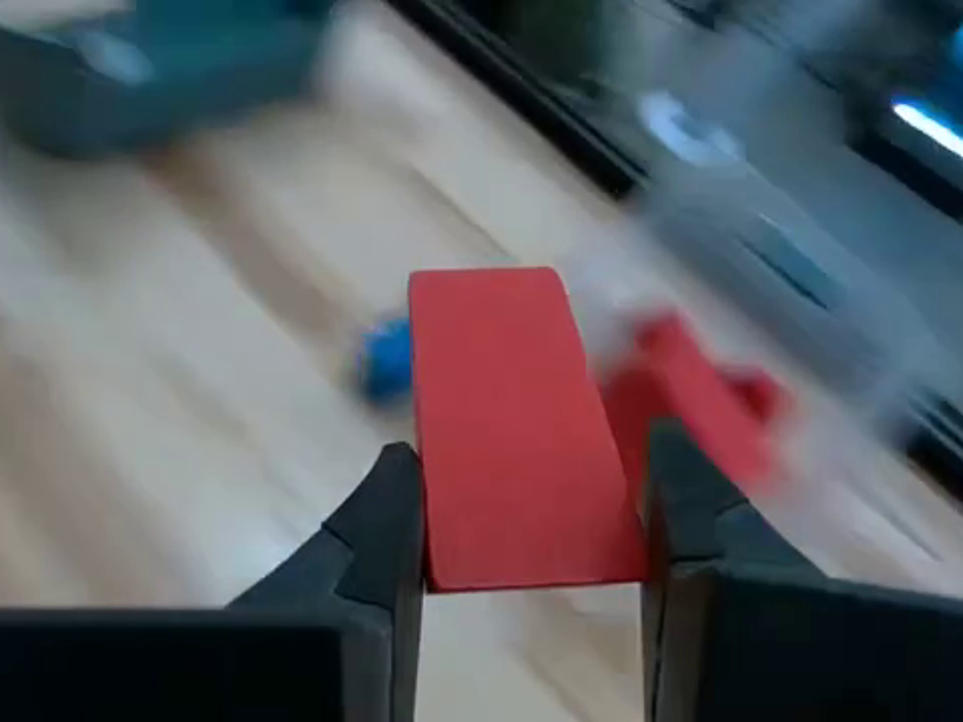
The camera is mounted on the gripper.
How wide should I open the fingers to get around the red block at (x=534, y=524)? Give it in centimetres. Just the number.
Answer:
2.9
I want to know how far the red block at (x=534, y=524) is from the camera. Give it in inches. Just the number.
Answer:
3.5
